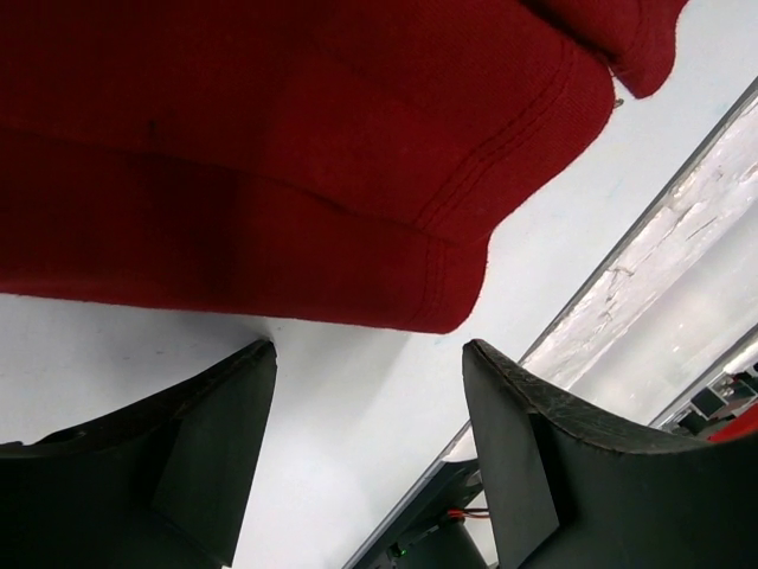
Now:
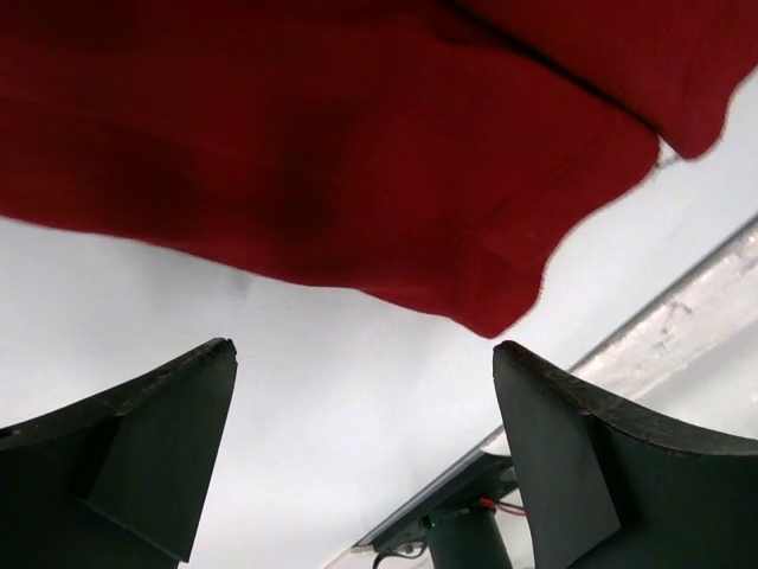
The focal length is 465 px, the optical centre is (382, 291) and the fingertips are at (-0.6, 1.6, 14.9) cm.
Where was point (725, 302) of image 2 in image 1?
[659, 259]
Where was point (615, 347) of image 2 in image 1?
[564, 325]
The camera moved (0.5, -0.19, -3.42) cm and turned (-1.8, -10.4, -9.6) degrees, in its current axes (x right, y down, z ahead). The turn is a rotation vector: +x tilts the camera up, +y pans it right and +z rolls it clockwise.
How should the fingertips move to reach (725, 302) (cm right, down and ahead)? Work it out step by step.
Same point in image 1: (659, 259)
Lens distortion: small
Without the rotation = (659, 259) rotated by (1.8, 10.4, 9.6) degrees = (792, 300)
Disparity in x = 792 - 725 = 67 px
Pixels from centre = 792 - 382 = 410 px
Depth = (focal length · move right - pixels from centre · move ahead) / disparity = (465 · 0.5 - 410 · (-3.42)) / 67 = (232.5 - (-1402.2)) / 67 = 1634.7 / 67 = 24.4 cm
Right of the camera ≈ 18.3 cm
Down from the camera ≈ 0.6 cm
Offset = (right, down, depth) - fingertips = (18.3, 0.6, 24.4) - (-0.6, 1.6, 14.9) = (18.9, -1.0, 9.5) cm
Between the fingers? no
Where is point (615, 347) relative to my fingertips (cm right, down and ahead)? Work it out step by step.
Same point in image 1: (564, 325)
Lens distortion: small
Without the rotation = (564, 325) rotated by (1.8, 10.4, 9.6) degrees = (661, 353)
Disparity in x = 661 - 615 = 46 px
Pixels from centre = 661 - 382 = 279 px
Depth = (focal length · move right - pixels from centre · move ahead) / disparity = (465 · 0.5 - 279 · (-3.42)) / 46 = (232.5 - (-954.18)) / 46 = 1186.68 / 46 = 25.8 cm
Right of the camera = (x - centre x) · depth / focal length = (615 - 382) · 25.8 / 465 = 12.9 cm
Down from the camera = (y - centre y) · depth / focal length = (347 - 291) · 25.8 / 465 = 3.1 cm
Offset = (right, down, depth) - fingertips = (12.9, 3.1, 25.8) - (-0.6, 1.6, 14.9) = (13.5, 1.5, 10.9) cm
Between the fingers? no
